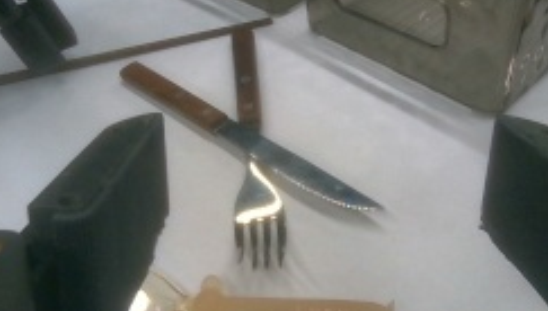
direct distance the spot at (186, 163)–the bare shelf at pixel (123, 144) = no bare shelf in view
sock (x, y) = no sock in this image
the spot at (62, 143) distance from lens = 29.9 cm
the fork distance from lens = 24.1 cm
